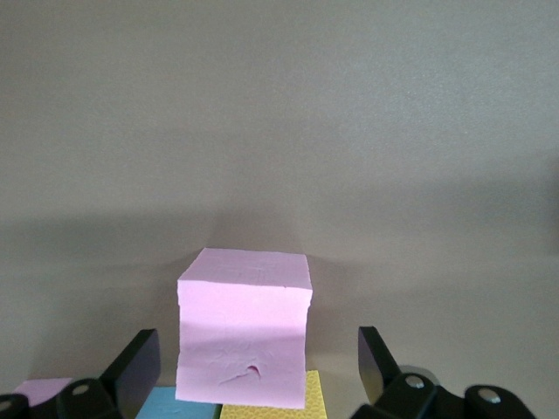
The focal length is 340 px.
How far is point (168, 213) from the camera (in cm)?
20.3
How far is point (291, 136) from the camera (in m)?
0.199
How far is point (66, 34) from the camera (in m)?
0.190
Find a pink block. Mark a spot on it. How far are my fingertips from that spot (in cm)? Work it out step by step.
Where the fingertips would meet: pixel (259, 333), depth ≈ 16.4 cm
Pink block: pixel (244, 335), depth ≈ 15.2 cm
Ahead = object depth - fingertip depth = 15.2 - 16.4 = -1.2 cm
Right of the fingertips ≈ -0.6 cm
Down from the fingertips ≈ -0.4 cm
Total distance = √(ahead² + right² + down²) = √((-1.2)² + (-0.6)² + (-0.4)²) = 1.4 cm
